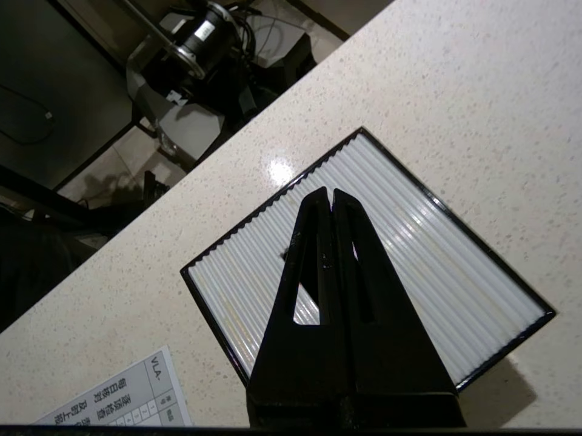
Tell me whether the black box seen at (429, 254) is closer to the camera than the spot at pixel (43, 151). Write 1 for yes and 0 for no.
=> 1
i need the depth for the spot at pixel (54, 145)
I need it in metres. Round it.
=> approximately 1.59 m
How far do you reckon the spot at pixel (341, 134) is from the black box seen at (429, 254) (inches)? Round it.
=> approximately 9 in
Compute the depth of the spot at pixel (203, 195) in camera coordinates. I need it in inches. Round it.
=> approximately 17 in
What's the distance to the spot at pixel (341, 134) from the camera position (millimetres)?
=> approximately 399 mm
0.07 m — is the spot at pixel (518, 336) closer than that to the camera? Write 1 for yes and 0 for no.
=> 0
